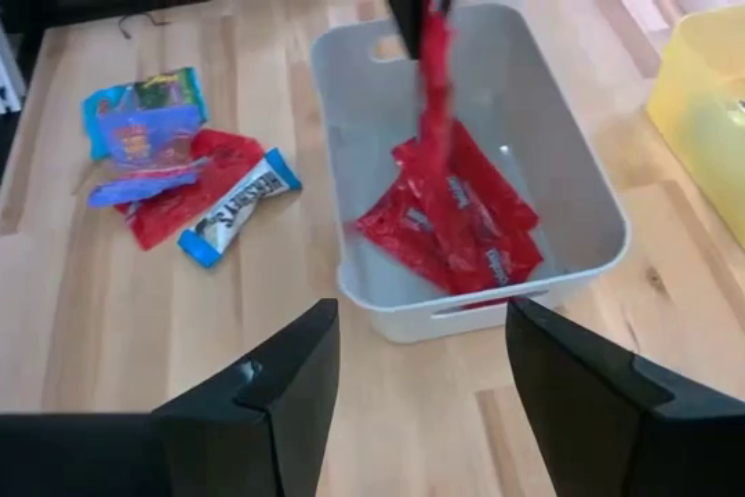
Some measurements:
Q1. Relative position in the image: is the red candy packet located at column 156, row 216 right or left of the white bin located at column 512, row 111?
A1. left

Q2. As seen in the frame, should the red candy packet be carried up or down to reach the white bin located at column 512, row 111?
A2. up

